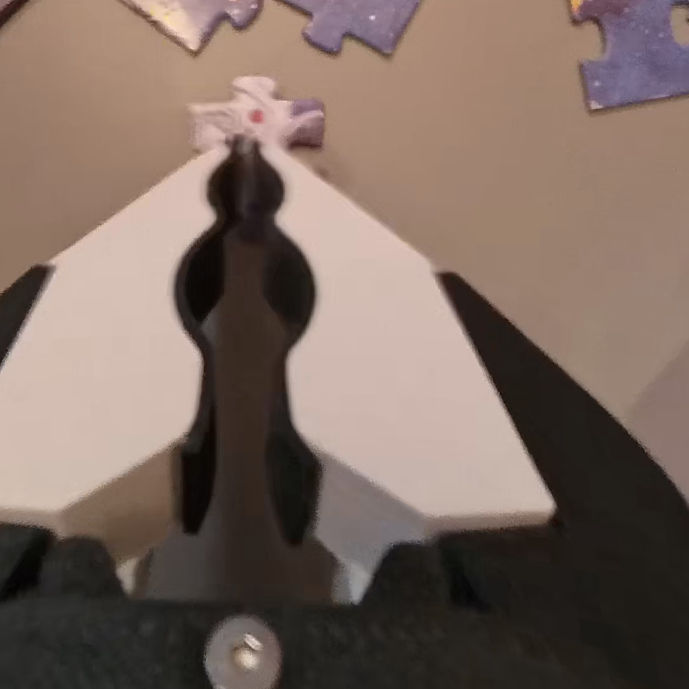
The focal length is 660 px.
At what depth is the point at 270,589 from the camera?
17.4cm

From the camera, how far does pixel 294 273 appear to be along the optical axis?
100 millimetres

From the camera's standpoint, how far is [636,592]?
0.068m

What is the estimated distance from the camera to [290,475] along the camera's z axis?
8.1 cm

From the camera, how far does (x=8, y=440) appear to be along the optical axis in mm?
69

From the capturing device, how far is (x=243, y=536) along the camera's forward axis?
0.561 ft

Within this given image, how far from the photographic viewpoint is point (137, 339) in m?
0.082

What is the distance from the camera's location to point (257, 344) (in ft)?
0.529

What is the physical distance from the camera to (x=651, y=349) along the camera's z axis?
169mm
